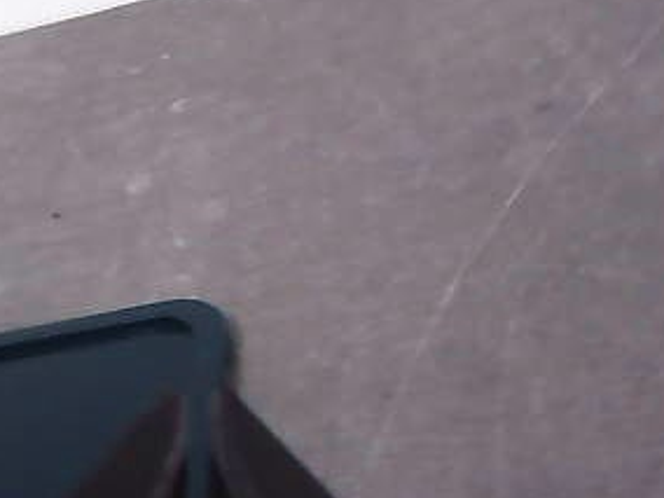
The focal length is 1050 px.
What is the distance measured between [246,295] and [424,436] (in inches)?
4.01

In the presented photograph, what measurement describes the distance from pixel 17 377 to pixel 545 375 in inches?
7.07

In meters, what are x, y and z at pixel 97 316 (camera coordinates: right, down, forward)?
(-0.088, 0.026, 0.392)

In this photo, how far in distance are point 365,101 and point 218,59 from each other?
0.12 meters

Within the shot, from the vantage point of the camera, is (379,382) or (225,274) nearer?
(379,382)

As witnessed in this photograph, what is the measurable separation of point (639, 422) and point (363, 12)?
35.9 cm

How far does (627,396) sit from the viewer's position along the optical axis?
0.32 metres

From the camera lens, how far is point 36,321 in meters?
0.41

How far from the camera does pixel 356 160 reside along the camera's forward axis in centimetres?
46.9

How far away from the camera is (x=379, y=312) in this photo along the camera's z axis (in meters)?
0.37

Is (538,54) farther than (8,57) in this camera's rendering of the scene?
No

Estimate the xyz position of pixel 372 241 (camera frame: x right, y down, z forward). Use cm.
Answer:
(1.6, -0.3, 41.2)

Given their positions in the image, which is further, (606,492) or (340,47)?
(340,47)

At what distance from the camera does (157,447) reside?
104 mm

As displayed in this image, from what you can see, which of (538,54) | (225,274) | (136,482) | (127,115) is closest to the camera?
(136,482)

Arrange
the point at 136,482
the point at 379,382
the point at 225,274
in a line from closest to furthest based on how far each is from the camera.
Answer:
the point at 136,482
the point at 379,382
the point at 225,274

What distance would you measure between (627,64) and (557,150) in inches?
3.07

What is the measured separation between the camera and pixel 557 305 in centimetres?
36.2

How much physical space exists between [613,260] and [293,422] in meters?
0.12

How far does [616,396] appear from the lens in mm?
323

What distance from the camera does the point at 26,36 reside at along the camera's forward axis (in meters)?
0.71

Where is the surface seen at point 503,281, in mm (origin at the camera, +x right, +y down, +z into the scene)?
(59, 11, 378)

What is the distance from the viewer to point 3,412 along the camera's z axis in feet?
1.17
